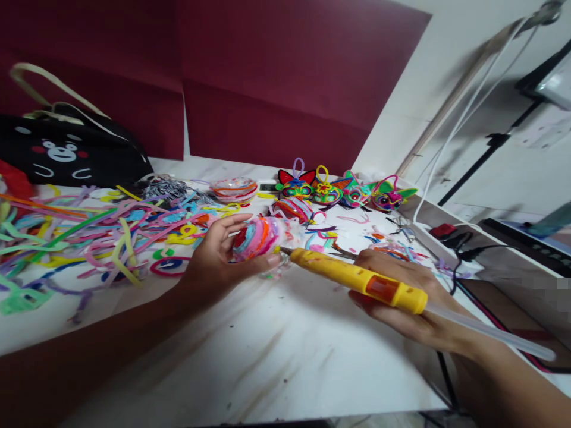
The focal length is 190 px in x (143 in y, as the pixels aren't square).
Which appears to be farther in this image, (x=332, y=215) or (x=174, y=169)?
(x=174, y=169)

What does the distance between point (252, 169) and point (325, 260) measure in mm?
503

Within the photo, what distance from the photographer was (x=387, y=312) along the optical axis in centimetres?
13.4

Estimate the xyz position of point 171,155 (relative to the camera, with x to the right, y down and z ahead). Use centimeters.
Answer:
(-31.1, -21.3, 52.3)

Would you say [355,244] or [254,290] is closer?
[254,290]

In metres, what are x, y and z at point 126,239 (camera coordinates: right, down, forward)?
(-0.233, 0.050, 0.280)

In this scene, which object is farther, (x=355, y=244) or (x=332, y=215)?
(x=332, y=215)

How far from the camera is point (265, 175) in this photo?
0.58 m

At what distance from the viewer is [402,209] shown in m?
0.60

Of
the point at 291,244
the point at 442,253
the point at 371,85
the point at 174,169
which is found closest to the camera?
the point at 291,244

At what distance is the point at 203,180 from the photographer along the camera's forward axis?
589 mm

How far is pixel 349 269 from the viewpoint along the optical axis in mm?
137

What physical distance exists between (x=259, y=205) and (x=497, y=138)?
69.8 centimetres

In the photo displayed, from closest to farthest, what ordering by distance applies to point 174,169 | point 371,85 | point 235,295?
1. point 235,295
2. point 371,85
3. point 174,169

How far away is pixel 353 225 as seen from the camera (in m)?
0.47

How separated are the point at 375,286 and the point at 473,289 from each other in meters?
0.35

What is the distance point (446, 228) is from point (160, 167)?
78.8cm

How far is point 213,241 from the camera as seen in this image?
7.77 inches

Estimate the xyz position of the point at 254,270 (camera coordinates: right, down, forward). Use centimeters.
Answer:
(-2.9, 7.0, 17.2)

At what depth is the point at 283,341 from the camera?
0.689 feet

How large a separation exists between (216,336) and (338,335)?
14.4cm

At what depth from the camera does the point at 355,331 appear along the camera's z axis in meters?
0.23

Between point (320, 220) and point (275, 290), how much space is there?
0.24 metres
